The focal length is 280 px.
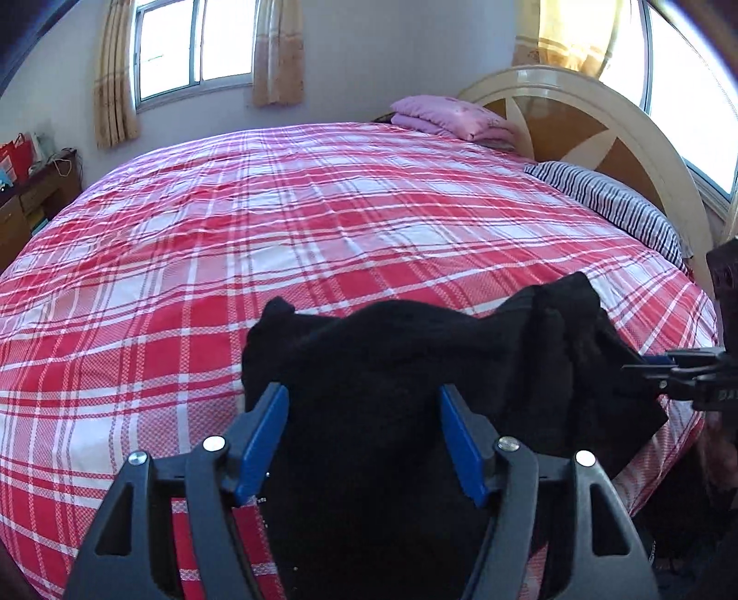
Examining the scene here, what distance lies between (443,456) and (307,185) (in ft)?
1.365

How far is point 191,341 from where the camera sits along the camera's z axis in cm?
17.6

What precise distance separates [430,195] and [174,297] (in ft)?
1.225

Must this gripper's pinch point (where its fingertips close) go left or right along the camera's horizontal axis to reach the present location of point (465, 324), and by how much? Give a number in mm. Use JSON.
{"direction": "right", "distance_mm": 55}

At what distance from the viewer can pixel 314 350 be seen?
12.9cm

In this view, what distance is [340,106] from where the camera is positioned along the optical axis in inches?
66.68

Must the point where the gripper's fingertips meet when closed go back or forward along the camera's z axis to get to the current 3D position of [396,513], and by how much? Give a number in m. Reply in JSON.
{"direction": "back", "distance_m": 0.038}

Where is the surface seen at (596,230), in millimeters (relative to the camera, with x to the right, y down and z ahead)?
(503, -181, 425)

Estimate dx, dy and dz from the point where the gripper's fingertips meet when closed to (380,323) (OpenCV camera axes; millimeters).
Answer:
(10, -30, 5)

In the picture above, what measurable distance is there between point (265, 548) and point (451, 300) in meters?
0.216

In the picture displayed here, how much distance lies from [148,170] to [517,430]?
3.091ft

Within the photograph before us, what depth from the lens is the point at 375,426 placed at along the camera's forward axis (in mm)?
109

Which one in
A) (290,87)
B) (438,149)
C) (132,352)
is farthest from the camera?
(290,87)

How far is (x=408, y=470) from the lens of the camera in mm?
102

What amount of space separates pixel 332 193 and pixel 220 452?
0.380 meters

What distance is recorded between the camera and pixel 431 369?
0.405 feet

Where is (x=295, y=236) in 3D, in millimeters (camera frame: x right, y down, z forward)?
(-69, -83, 288)

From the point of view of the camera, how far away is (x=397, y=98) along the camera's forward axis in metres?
1.752

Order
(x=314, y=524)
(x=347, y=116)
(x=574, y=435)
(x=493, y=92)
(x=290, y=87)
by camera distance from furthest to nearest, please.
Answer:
(x=347, y=116)
(x=290, y=87)
(x=493, y=92)
(x=574, y=435)
(x=314, y=524)

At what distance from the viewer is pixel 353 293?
0.227 metres

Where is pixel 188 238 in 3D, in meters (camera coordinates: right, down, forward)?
(-0.198, -0.088, 0.274)

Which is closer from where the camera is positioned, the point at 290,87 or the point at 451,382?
the point at 451,382

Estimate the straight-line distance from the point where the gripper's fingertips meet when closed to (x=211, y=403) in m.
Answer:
0.091

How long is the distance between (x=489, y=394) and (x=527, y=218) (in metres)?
0.412

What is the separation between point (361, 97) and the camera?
1.682 m

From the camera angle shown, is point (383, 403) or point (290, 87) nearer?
point (383, 403)
